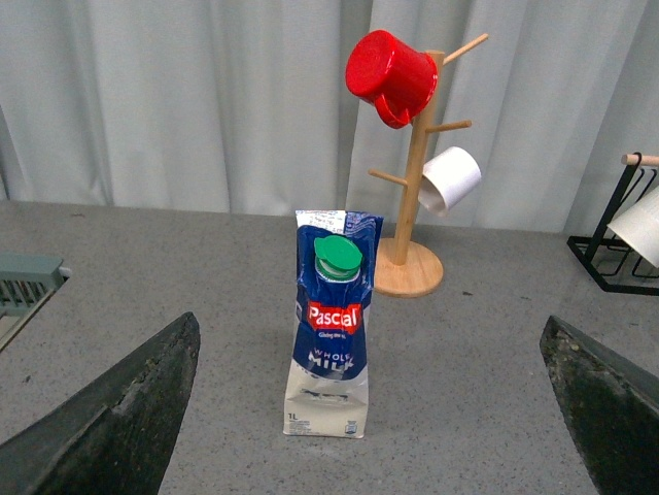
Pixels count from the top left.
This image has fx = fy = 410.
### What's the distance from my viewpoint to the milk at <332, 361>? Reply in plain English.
Looks like 28.9 cm.

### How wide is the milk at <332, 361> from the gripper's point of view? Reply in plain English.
Approximately 5.0 cm.

